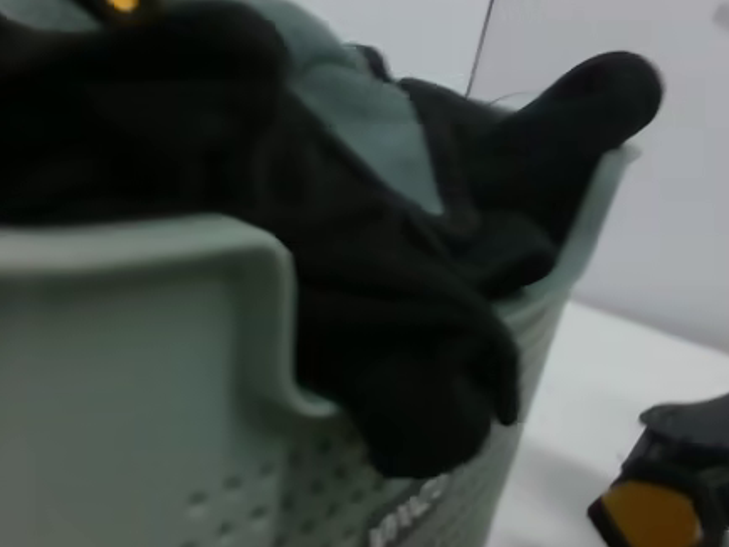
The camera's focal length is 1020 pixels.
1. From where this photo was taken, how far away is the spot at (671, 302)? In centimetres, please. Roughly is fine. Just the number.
86
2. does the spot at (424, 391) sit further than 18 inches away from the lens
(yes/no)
no
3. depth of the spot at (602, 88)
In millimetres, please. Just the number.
341
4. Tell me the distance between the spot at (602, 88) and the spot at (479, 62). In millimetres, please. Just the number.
538
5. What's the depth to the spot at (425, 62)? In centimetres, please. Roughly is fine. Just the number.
87
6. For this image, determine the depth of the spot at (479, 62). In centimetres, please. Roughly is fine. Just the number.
87
